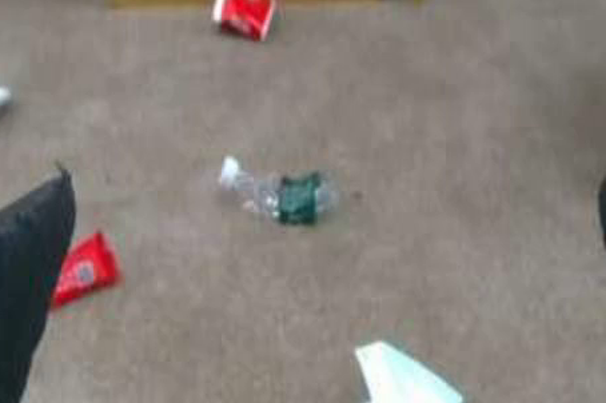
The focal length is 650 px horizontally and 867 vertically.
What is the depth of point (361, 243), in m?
0.853
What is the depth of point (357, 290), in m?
0.793
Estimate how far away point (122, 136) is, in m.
1.007
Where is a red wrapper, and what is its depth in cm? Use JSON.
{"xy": [243, 10], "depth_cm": 124.4}
